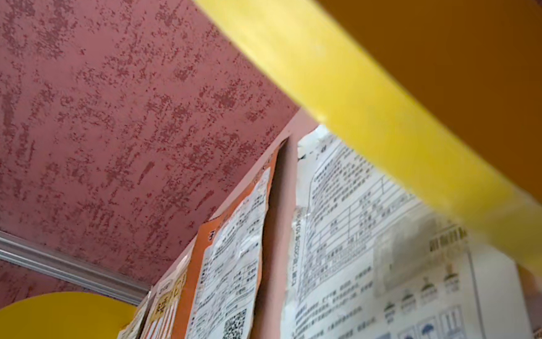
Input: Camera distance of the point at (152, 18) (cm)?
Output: 46.8
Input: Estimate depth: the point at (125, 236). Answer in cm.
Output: 80.7
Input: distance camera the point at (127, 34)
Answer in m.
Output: 0.489
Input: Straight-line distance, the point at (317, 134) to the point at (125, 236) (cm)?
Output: 65.7
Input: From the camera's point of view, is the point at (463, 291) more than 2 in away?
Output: yes
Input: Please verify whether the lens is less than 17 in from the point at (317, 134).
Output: yes
